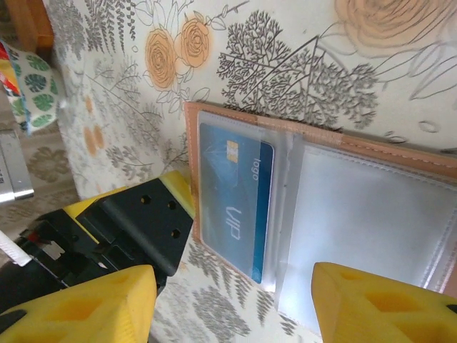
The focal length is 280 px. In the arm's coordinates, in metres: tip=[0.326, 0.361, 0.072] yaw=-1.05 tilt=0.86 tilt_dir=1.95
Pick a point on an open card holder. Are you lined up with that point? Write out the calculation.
Open card holder: pixel (371, 215)
Spot straight below the gripper: (318, 224)
Gap right in the image ≈ 0.020 m
Gap up in the image ≈ 0.011 m
Image right, in the arm's axes = (cos(yaw), sin(yaw)) = (cos(-1.05), sin(-1.05)) = (0.498, -0.867)
Image up, in the arm's axes = (-sin(yaw), cos(yaw)) = (0.867, 0.498)
Move = gap right * image right + gap up * image up = 0.020 * (0.498, -0.867) + 0.011 * (0.867, 0.498) = (0.019, -0.012) m
Target = tip + move = (0.326, 0.361) + (0.019, -0.012) = (0.345, 0.349) m
Length of the move = sqrt(0.019^2 + (-0.012)^2) = 0.022 m
Lined up (within 0.02 m)? 0.022 >= 0.02, so no
